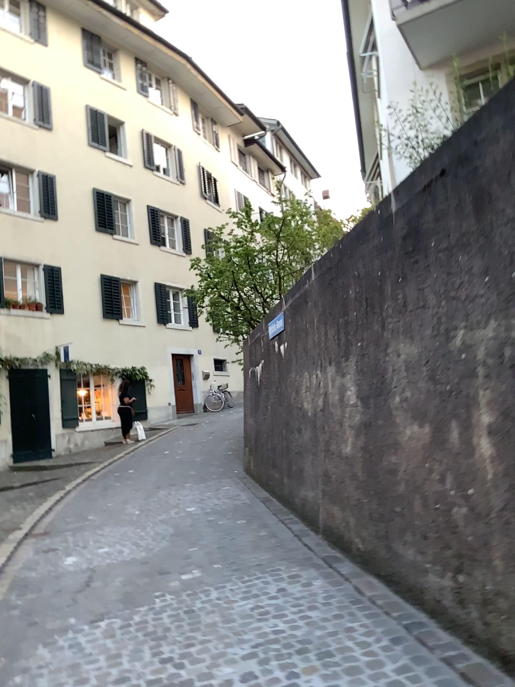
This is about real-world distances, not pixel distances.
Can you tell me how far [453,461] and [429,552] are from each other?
587mm

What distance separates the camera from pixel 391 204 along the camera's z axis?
374 cm

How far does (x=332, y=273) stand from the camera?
487 centimetres

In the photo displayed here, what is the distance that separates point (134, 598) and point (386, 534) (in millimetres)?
1813

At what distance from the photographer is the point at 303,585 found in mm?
3857

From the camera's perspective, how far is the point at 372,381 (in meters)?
3.99

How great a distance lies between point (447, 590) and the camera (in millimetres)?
2953

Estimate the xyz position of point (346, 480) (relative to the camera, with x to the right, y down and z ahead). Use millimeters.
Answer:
(697, 1121, 4438)

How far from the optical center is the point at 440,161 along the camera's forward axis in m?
3.10

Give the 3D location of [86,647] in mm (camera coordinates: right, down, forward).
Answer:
(-996, 1815, 3338)

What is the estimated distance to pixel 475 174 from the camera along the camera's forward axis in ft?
9.12

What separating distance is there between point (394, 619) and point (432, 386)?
4.30ft

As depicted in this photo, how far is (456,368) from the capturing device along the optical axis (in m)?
2.96

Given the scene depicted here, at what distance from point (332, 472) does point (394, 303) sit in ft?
5.65

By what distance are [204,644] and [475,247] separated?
257 centimetres

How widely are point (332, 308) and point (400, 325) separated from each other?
1.28 m

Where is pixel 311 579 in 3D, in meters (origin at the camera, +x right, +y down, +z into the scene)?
(0.38, 1.68, 3.94)

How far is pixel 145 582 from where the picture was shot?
431 cm
